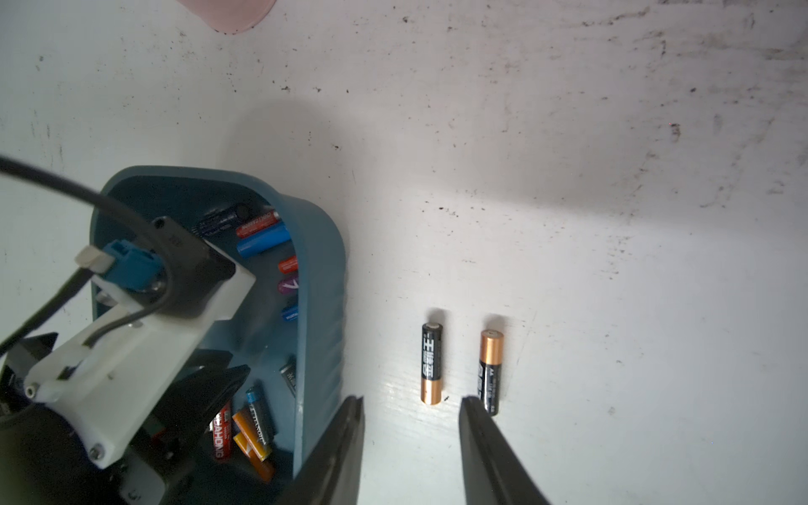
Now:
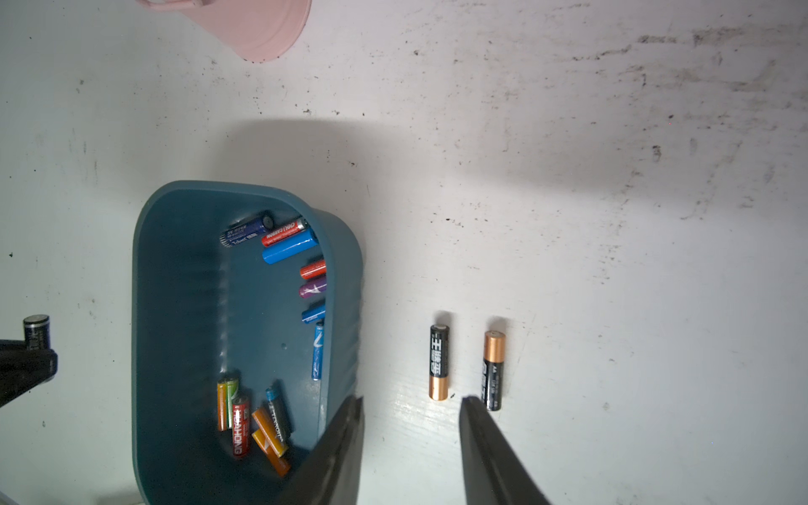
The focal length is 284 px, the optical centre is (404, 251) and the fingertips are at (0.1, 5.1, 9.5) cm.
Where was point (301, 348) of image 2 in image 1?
[283, 347]
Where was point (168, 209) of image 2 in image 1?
[128, 197]
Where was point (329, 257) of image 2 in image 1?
[302, 251]
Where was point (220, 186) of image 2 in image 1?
[183, 171]
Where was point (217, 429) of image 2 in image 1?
[196, 432]
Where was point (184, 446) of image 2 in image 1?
[161, 451]
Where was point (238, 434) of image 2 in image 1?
[219, 437]
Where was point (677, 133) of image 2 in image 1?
[699, 109]
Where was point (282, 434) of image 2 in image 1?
[264, 437]
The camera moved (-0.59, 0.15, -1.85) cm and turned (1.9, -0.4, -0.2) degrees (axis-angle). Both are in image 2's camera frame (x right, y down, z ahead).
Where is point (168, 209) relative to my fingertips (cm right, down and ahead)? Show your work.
In image 1: (128, 197)
Lens distortion: small
Without the rotation = (128, 197) rotated by (-1.9, 0.4, 0.2) degrees = (134, 206)
Disparity in x = 134 - 168 = -34 px
Pixels from centre = 134 - 404 = -270 px
Depth = (focal length · move right - pixels from centre · move ahead) / disparity = (284 · (-0.59) - (-270) · (-1.85)) / (-34) = (-167.56 - 499.5) / (-34) = -667.06 / (-34) = 19.6 cm
Right of the camera ≈ -16.4 cm
Down from the camera ≈ -2.7 cm
Offset = (right, down, depth) - fingertips = (-16.4, -2.7, 19.6) - (0.1, 5.1, 9.5) = (-16.5, -7.8, 10.1) cm
Would closing now pinch that exact spot? no
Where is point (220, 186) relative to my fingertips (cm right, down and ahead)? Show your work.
In image 1: (183, 171)
Lens distortion: small
Without the rotation = (183, 171) rotated by (-1.9, 0.4, 0.2) degrees = (188, 181)
Disparity in x = 188 - 220 = -32 px
Pixels from centre = 188 - 404 = -216 px
Depth = (focal length · move right - pixels from centre · move ahead) / disparity = (284 · (-0.59) - (-216) · (-1.85)) / (-32) = (-167.56 - 399.6) / (-32) = -567.16 / (-32) = 17.7 cm
Right of the camera ≈ -11.5 cm
Down from the camera ≈ -3.8 cm
Offset = (right, down, depth) - fingertips = (-11.5, -3.8, 17.7) - (0.1, 5.1, 9.5) = (-11.6, -8.9, 8.2) cm
Would closing now pinch that exact spot? no
